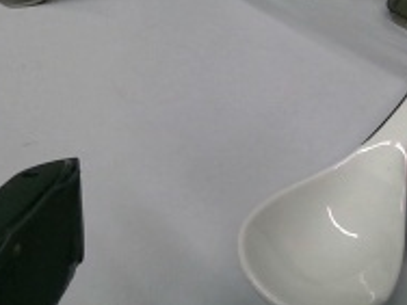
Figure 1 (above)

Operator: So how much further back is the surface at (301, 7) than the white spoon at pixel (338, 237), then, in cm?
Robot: The surface at (301, 7) is 8.6 centimeters farther back.
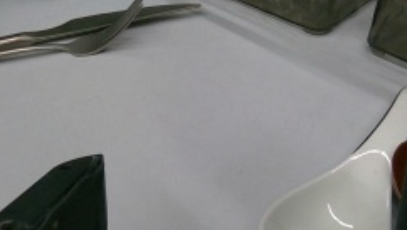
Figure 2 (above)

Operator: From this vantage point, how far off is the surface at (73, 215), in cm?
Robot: About 7.2 centimeters.
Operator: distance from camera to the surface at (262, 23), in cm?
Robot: The surface at (262, 23) sits about 25.1 centimeters away.
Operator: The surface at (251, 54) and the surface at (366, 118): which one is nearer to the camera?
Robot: Should be the surface at (366, 118).
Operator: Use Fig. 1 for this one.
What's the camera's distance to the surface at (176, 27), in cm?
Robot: Around 21.8 centimeters.
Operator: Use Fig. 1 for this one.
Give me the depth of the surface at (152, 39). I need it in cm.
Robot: 21.4 centimeters from the camera.
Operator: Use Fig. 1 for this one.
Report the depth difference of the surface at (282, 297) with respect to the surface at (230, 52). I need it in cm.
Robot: Close to -9.3 centimeters.
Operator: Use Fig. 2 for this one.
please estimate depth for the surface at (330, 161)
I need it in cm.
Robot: Its depth is about 16.1 centimeters.
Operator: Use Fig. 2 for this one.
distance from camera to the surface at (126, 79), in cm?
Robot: 22.4 centimeters from the camera.
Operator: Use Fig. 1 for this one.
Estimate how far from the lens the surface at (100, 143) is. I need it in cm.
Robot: Around 17.5 centimeters.
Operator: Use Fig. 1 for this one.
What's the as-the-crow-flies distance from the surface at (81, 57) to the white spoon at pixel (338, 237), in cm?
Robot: That's roughly 13.5 centimeters.
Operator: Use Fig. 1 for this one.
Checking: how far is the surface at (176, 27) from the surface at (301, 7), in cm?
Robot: ~6.1 centimeters
